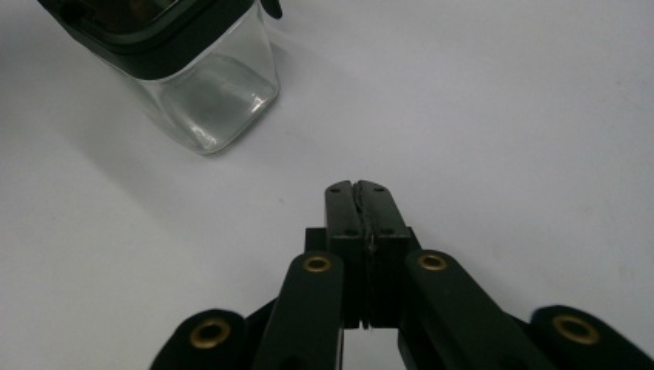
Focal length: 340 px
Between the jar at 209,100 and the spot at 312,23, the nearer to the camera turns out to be the jar at 209,100.
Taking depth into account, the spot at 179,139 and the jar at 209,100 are 3.5 centimeters apart.
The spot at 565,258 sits 16.2 centimeters from the camera.
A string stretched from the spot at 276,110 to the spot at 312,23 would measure 8.0 centimeters.
